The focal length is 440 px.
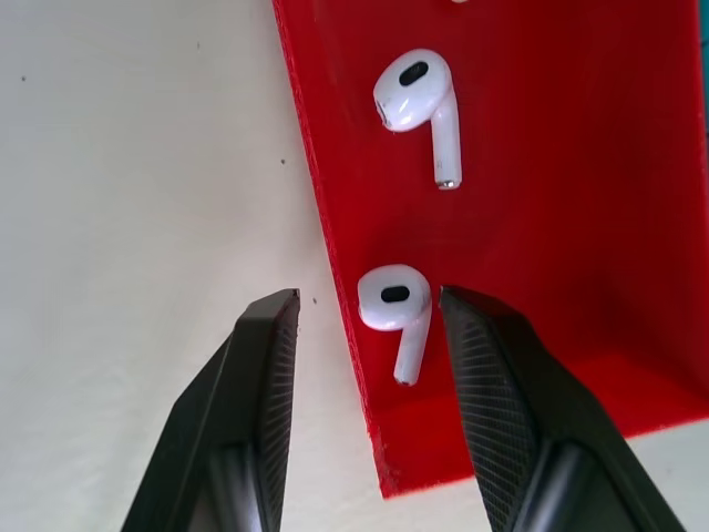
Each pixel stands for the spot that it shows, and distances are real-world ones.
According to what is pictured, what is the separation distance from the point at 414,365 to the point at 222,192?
0.08m

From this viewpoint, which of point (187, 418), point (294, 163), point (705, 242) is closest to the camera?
point (187, 418)

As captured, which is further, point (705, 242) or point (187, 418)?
point (705, 242)

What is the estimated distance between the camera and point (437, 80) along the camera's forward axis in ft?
0.36

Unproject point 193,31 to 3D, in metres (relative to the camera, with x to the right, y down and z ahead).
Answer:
(-0.047, -0.070, 0.129)

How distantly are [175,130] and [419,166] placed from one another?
0.07m

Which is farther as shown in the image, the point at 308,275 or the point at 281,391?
the point at 308,275

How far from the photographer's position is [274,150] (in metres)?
0.13

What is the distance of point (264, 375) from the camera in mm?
66

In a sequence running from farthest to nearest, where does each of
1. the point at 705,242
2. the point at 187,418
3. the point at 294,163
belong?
the point at 294,163 → the point at 705,242 → the point at 187,418

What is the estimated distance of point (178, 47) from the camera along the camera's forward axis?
0.13 metres

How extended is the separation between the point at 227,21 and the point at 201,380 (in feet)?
0.36

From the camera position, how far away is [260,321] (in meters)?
0.08

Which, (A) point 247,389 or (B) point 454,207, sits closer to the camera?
(A) point 247,389

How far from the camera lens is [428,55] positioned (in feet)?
0.36

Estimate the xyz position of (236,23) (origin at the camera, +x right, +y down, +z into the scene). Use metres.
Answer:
(-0.033, -0.072, 0.128)

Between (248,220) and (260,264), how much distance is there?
14 millimetres

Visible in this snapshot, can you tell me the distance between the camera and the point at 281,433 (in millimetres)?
74

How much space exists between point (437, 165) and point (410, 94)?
0.068 ft

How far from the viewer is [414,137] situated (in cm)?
12.6

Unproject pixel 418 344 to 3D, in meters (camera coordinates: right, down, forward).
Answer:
(0.018, 0.021, 0.116)

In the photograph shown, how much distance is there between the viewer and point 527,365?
0.215 ft

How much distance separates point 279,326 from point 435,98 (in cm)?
7.2
